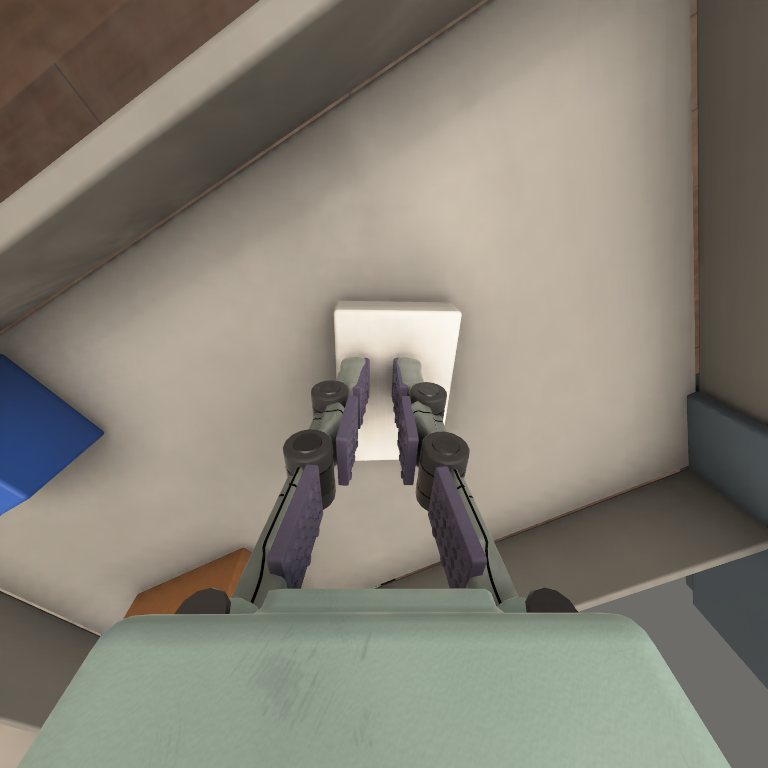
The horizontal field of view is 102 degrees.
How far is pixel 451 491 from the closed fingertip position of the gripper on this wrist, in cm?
6.6

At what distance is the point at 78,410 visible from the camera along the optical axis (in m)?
0.174

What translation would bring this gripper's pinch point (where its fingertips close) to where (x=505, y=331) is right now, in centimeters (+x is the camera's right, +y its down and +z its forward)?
(7.0, -3.5, 3.2)

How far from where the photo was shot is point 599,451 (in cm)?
22.1

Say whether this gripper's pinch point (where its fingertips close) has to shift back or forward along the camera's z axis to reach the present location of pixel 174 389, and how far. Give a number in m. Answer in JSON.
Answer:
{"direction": "forward", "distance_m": 0.033}

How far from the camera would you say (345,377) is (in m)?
0.131

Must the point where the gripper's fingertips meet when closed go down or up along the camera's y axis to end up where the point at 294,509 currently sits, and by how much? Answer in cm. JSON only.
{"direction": "down", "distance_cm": 2.5}

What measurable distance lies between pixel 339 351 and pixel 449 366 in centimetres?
5.6

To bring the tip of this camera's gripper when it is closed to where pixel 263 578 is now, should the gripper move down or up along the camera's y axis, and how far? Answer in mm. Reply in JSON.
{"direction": "down", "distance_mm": 37}

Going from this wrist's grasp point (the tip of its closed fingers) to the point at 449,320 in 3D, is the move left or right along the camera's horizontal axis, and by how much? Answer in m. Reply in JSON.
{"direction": "right", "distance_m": 0.034}

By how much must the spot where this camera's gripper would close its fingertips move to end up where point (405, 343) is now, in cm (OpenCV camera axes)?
(1.3, -2.5, 0.9)

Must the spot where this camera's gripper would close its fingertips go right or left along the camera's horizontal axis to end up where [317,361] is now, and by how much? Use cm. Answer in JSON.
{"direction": "left", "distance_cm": 3.4}

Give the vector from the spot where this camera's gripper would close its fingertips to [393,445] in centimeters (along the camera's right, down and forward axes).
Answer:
(0.8, 3.0, 3.8)

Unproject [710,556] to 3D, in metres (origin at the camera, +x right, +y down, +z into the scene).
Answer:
(0.203, 0.107, 0.192)

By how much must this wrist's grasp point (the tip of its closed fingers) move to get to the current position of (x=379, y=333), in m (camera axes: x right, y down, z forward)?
(0.001, -0.029, 0.006)

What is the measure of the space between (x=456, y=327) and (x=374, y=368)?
44 millimetres

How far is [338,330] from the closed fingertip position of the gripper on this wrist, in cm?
3.6

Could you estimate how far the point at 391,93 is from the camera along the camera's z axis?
121 mm

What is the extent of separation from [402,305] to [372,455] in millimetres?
87

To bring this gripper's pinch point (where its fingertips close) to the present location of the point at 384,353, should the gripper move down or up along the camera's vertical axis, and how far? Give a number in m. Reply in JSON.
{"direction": "up", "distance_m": 0.020}
